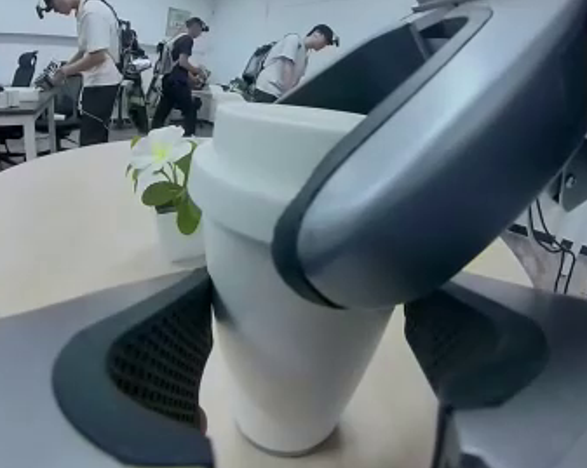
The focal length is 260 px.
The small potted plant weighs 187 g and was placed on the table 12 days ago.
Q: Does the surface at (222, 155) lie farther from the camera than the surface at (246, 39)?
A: No.
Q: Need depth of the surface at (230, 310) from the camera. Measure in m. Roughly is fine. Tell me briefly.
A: It's 0.08 m away.
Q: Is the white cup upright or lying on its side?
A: Upright
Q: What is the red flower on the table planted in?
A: The flower is white, not red, and it is in a small white pot.
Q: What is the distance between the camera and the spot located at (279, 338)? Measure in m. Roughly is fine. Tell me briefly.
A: Around 0.08 m.
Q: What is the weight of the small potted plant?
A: The small potted plant weighs 187 g.
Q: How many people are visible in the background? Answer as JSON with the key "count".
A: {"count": 3}
